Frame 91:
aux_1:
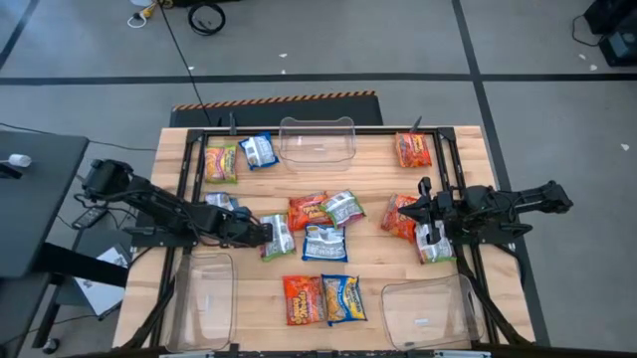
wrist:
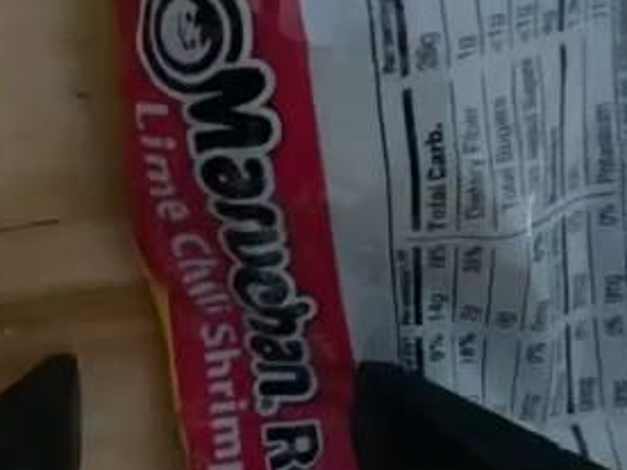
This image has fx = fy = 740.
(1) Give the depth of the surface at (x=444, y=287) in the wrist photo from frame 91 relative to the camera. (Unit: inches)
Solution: Roughly 4.2 inches.
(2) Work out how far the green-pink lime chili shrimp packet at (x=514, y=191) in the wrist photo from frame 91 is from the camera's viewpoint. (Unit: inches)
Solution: Somewhere near 4.3 inches.
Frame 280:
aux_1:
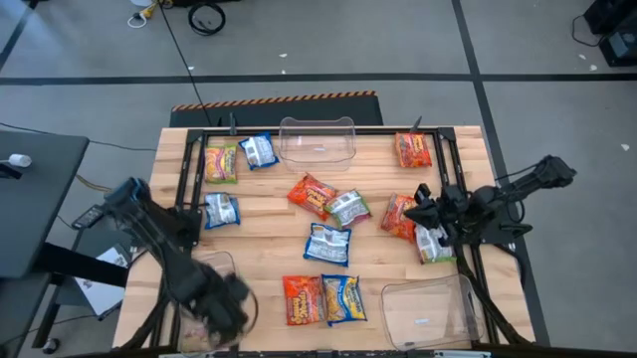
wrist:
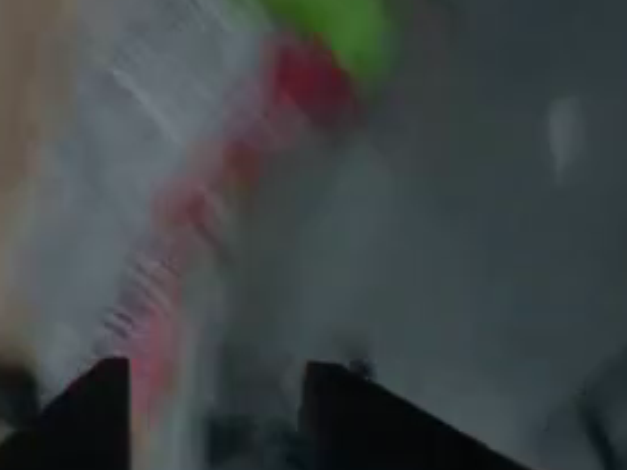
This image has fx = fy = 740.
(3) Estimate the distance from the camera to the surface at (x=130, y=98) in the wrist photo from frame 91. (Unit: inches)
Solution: I'd estimate 3.5 inches.
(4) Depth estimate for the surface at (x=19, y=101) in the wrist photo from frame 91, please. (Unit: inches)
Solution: The surface at (x=19, y=101) in the wrist photo from frame 91 sits about 3.6 inches away.
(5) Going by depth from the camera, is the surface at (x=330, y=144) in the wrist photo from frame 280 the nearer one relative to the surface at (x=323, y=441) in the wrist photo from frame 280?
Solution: no
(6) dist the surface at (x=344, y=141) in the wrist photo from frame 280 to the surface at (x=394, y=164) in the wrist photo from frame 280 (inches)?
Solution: 0.9 inches or so.
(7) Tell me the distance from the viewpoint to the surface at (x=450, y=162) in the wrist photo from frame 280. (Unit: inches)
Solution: About 12.2 inches.
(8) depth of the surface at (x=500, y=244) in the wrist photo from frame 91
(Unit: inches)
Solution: 4.3 inches.
